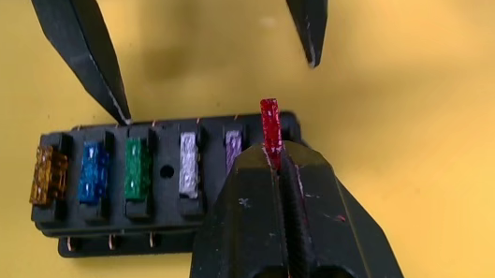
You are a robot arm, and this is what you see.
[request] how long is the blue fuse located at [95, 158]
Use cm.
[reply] approx. 2.0cm
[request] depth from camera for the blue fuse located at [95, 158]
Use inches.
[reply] approx. 4.6in
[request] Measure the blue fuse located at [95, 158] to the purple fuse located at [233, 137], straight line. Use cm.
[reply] approx. 4.5cm
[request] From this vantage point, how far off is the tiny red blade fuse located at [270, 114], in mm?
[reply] approx. 105mm
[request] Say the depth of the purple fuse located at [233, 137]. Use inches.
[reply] approx. 4.6in
